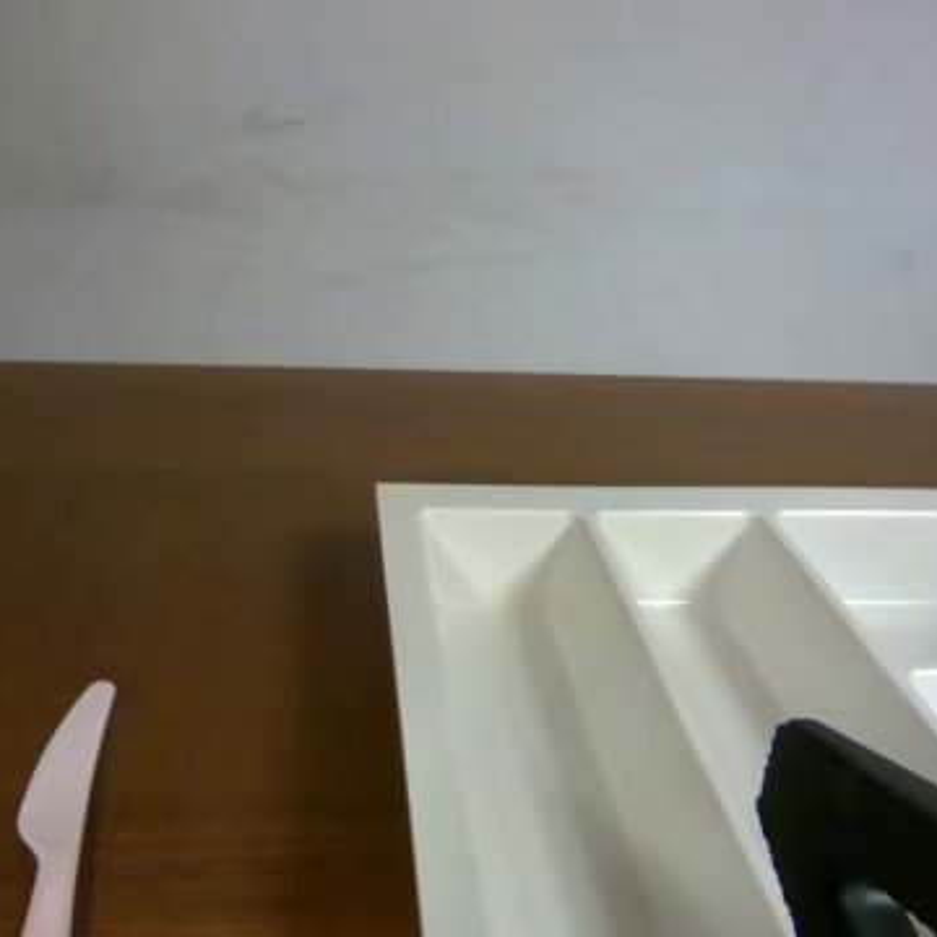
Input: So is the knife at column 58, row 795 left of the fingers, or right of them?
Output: Left.
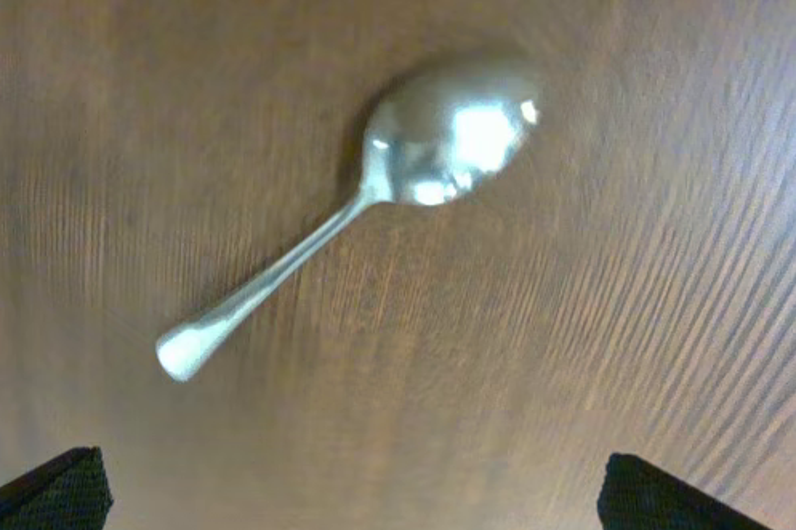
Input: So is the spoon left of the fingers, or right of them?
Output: Right.
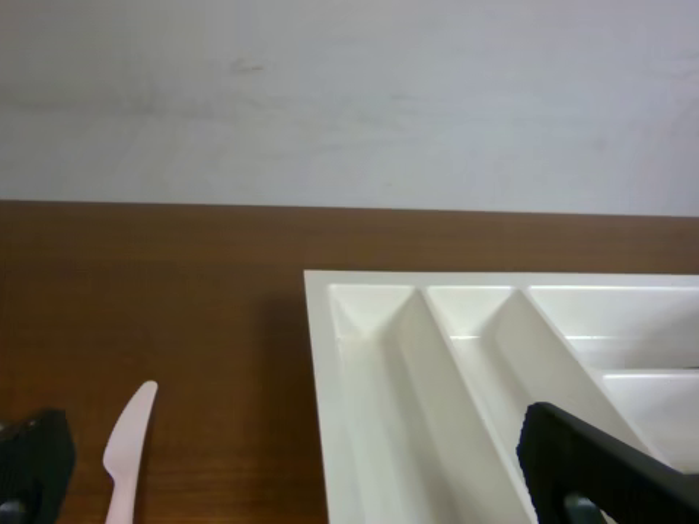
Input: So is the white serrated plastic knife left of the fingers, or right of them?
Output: Left.
